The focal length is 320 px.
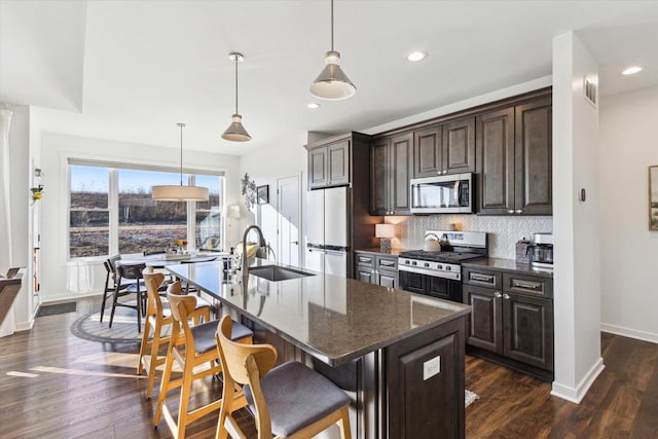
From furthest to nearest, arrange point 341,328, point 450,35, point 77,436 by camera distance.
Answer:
point 450,35, point 77,436, point 341,328

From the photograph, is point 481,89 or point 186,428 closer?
point 186,428

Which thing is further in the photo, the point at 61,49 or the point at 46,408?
the point at 61,49

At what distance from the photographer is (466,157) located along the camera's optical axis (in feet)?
11.1

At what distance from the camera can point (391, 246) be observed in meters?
4.44

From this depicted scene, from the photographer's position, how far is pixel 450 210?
3.47 meters

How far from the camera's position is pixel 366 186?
4.42 metres

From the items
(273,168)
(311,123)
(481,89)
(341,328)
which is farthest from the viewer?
(273,168)

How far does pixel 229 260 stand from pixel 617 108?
176 inches

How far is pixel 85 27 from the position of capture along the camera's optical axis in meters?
2.30

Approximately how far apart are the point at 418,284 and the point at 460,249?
0.72m

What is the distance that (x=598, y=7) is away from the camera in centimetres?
209

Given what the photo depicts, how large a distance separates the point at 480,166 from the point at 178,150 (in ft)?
18.5

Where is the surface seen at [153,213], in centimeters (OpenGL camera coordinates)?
(-340, 12, -627)

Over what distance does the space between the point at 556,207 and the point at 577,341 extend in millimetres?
1011

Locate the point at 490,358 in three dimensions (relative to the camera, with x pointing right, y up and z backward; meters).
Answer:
(1.50, -1.29, -3.01)

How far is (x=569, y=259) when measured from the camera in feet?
7.76

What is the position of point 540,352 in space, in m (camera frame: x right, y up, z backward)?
(1.69, -1.06, -2.60)

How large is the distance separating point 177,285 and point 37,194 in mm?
3433

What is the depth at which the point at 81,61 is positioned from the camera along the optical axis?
2920mm

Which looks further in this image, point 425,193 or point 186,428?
point 425,193

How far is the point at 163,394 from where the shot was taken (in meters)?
2.08

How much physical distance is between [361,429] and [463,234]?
285 centimetres
